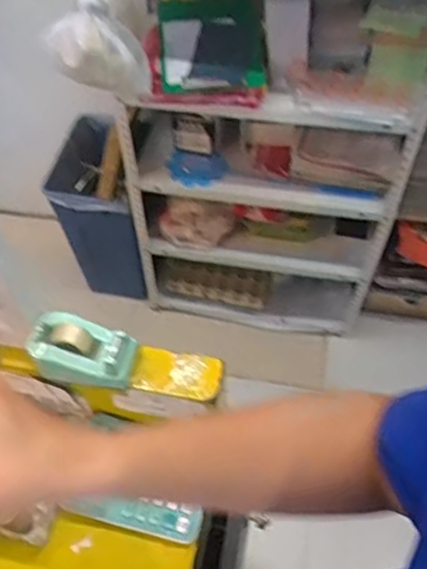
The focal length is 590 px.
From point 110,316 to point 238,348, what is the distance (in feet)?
1.80

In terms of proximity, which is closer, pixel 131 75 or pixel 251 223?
pixel 131 75

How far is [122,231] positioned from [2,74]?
49.3cm

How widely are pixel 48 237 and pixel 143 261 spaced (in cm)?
47.4

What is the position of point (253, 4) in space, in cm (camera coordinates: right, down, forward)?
(7.0, -49.7, 102.7)

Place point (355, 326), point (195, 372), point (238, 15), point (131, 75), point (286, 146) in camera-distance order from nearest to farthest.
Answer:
point (195, 372)
point (131, 75)
point (238, 15)
point (286, 146)
point (355, 326)

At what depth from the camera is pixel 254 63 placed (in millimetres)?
1022

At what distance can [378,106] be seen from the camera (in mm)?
1038

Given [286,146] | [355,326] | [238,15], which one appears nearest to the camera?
[238,15]

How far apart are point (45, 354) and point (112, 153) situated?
768mm

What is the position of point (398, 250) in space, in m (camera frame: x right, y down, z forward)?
(0.461, -0.086, 1.471)

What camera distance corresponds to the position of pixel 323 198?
1302 mm

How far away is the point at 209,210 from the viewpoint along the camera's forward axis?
4.660ft

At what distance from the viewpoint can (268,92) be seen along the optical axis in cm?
108.7

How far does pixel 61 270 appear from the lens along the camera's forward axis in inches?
76.70

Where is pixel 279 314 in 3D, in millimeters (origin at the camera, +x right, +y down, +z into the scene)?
(194, 87, 1731)

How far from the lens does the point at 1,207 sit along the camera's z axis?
5.946 ft

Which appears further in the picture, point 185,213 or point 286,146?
point 185,213

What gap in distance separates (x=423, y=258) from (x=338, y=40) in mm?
654

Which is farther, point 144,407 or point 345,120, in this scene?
point 345,120

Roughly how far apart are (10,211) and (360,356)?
3.798 ft

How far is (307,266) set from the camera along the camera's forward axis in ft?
5.03

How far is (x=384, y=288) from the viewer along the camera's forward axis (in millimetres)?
1592
